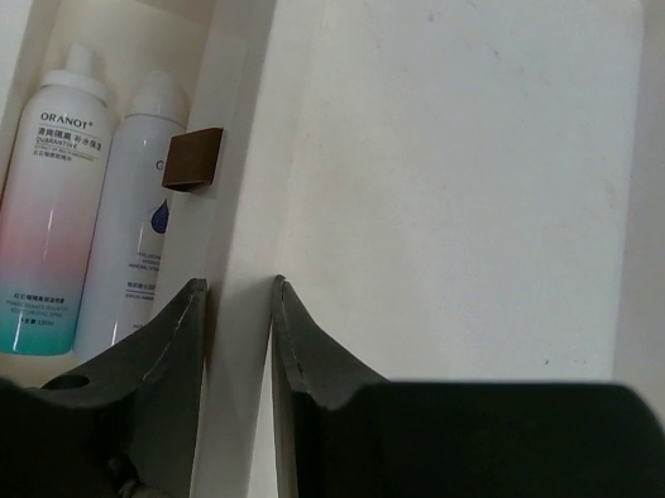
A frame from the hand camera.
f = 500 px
### Suppose the gripper doesn't move. Would the brown handle at (194,161) need to move left to come in line with it?
[a] Yes
[b] No
[b] No

### Quick check: is the end effector to the right of the white tube at (140,224)?
[a] Yes
[b] No
[a] Yes

